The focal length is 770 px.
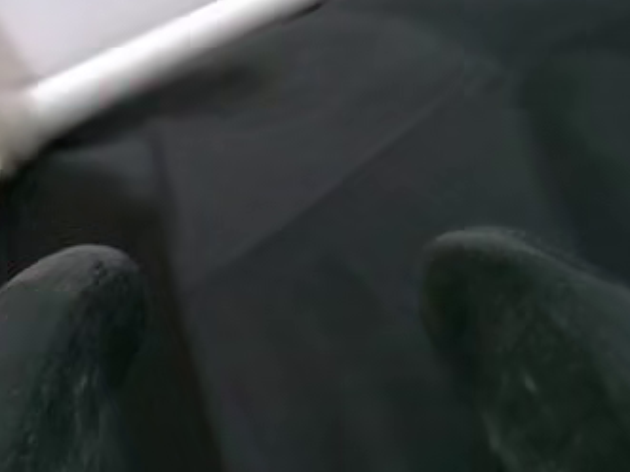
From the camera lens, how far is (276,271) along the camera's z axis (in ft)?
0.777

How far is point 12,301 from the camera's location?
7.6cm

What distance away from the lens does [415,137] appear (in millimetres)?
269

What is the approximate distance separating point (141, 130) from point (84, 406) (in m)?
0.326

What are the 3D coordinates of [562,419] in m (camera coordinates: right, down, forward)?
(0.022, 0.017, 0.074)

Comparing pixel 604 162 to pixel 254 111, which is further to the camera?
pixel 254 111

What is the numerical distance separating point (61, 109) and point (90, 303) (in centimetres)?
35.4

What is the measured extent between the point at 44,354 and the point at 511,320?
0.047m

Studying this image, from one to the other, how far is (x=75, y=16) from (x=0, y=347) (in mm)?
440

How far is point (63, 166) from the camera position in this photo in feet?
1.268

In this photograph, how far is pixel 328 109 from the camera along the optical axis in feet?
1.044

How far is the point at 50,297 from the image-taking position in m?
0.077

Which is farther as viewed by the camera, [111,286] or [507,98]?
[507,98]

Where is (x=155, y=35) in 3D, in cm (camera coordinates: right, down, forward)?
(-9.3, -11.7, 43.4)

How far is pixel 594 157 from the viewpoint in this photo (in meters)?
0.220

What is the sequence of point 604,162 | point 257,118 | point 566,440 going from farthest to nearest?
point 257,118
point 604,162
point 566,440

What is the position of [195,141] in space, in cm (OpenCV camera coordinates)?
(-5.5, -4.3, 34.7)

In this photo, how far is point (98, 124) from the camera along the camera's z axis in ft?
1.367

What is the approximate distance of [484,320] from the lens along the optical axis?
0.088 m

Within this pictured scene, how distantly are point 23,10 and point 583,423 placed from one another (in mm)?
460

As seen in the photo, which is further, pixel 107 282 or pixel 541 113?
pixel 541 113

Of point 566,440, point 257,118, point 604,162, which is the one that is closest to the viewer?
point 566,440

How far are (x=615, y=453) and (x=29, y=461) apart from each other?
48 mm
